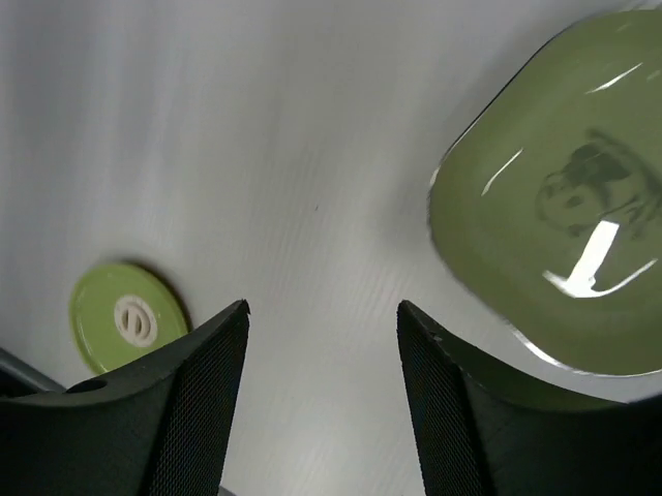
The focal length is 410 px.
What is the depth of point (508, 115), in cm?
20.3
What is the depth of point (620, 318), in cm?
20.5
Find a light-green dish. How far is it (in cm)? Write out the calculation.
Location: (545, 195)
Edge pixels: (545, 45), (545, 353)
Apparent size = 353 - 45 = 308 px
Physical size ≈ 14.9 cm
Depth = focal length · physical size / apparent size = 410 · 14.9 / 308 = 19.8 cm
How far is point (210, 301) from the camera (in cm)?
29.7
